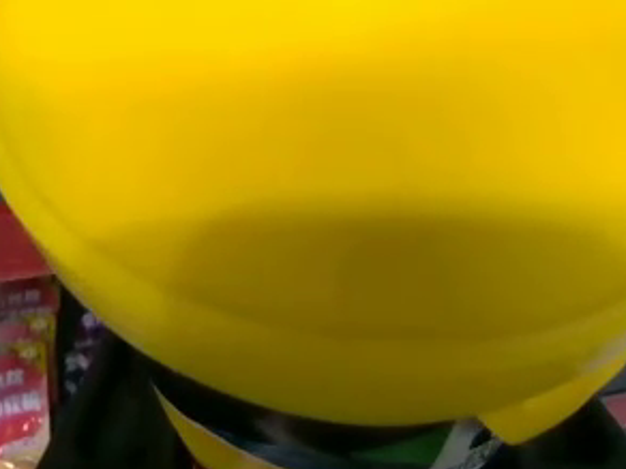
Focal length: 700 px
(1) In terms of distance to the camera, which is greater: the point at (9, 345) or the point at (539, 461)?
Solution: point at (9, 345)
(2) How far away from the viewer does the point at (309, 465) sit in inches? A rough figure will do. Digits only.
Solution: 3
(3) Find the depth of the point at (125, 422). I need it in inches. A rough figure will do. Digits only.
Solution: 3
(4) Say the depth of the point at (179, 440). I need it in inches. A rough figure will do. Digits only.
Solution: 3
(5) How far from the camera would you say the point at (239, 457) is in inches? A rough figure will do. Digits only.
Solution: 3
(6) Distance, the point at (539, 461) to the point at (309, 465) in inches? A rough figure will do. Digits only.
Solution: 1
